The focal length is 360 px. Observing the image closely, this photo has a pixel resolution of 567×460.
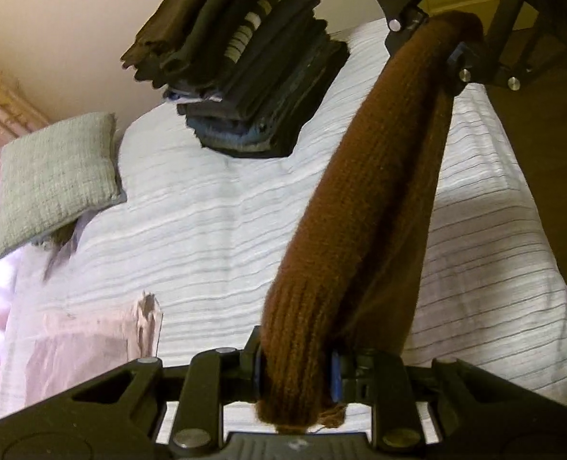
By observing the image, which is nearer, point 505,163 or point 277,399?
point 277,399

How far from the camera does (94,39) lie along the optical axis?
138.1cm

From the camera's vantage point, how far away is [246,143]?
27.76 inches

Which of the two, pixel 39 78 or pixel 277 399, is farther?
pixel 39 78

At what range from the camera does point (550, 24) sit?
12.3 cm

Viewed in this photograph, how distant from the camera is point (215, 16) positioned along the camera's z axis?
1.676 feet

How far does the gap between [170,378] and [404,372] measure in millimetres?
65

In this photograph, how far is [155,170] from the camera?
0.863 m

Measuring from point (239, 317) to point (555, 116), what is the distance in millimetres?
1361

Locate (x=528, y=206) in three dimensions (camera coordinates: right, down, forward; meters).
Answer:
(0.332, -0.039, 0.404)

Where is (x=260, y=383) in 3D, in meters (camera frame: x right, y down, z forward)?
(-0.008, 0.048, 0.105)

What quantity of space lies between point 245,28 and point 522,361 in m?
0.663

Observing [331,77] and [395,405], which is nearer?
[395,405]

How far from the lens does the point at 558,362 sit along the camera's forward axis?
0.956 feet

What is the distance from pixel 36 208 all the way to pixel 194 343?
59.5 centimetres

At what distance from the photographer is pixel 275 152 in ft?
2.234

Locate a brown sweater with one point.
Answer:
(352, 231)

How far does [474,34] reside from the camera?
0.553ft
